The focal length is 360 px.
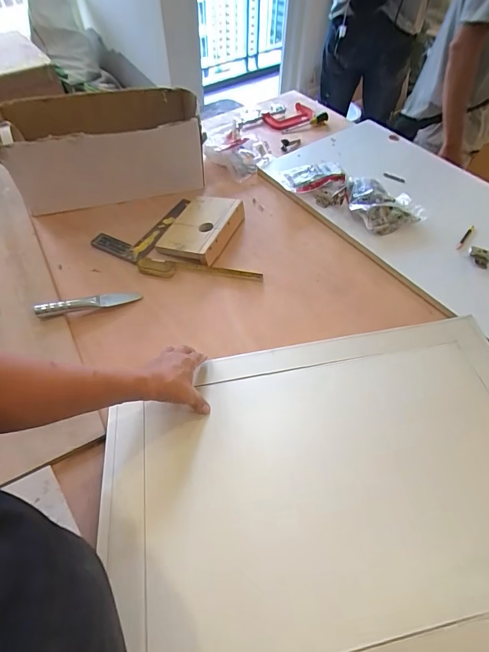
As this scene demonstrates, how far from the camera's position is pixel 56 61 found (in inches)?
78.42

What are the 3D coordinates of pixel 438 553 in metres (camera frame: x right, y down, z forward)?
(0.269, 0.317, 0.502)

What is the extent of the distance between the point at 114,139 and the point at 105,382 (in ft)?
1.973

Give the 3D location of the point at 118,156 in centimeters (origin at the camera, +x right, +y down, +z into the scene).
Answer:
(-29.5, -39.5, 84.5)

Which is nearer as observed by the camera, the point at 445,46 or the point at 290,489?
the point at 290,489

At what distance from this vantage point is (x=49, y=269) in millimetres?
814

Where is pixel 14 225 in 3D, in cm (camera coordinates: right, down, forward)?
(-56.3, -24.5, 88.4)

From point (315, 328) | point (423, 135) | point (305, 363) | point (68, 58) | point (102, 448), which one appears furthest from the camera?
point (68, 58)

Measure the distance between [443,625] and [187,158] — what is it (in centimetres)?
97.2

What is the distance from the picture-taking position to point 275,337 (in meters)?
0.733

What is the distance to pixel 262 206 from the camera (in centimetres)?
95.7

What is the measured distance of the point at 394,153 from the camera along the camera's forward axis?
1.101 meters

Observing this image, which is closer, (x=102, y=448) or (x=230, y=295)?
(x=102, y=448)

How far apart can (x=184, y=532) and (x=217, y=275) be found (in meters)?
0.497

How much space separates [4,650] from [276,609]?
1.143 ft

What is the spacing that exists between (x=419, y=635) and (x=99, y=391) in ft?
1.606

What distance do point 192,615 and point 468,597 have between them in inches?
13.72

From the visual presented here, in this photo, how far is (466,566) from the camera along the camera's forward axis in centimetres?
48.5

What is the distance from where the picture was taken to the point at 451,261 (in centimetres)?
83.0

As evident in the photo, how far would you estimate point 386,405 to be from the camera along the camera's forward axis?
63.2cm

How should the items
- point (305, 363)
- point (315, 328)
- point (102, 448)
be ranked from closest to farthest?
point (102, 448) < point (305, 363) < point (315, 328)

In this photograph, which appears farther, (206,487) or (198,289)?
(198,289)

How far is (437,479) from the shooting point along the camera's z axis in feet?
1.867
